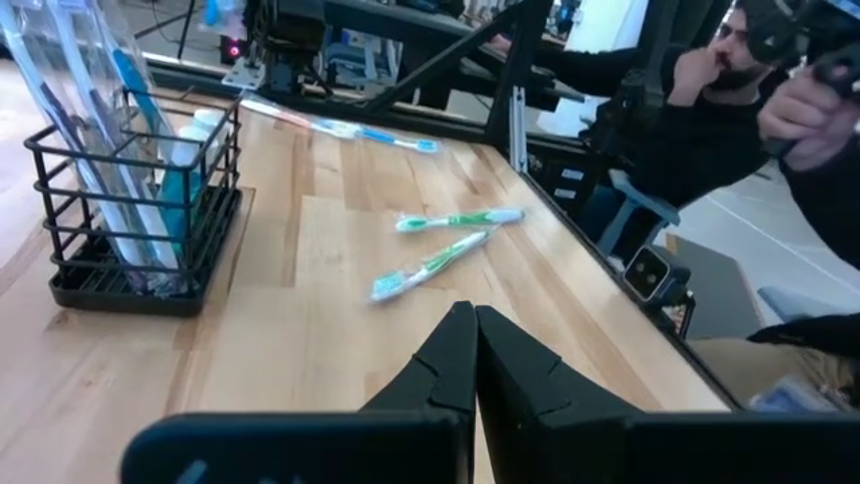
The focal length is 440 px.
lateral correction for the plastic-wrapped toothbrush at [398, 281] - left
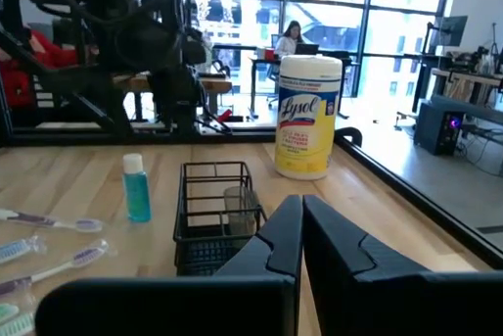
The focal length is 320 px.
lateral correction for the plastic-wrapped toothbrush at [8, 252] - left
